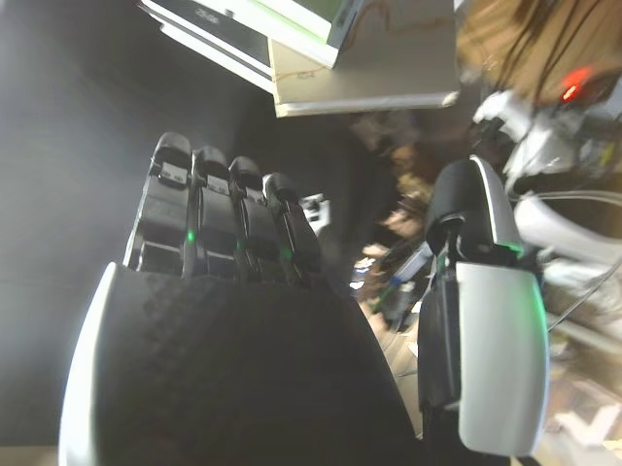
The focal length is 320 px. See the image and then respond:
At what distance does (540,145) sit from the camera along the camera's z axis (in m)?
0.55

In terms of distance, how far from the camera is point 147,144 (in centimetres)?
72.4

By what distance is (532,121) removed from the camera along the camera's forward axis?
0.55 m

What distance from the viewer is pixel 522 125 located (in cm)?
54.5

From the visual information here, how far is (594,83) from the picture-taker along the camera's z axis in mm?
459

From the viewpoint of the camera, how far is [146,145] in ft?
2.37
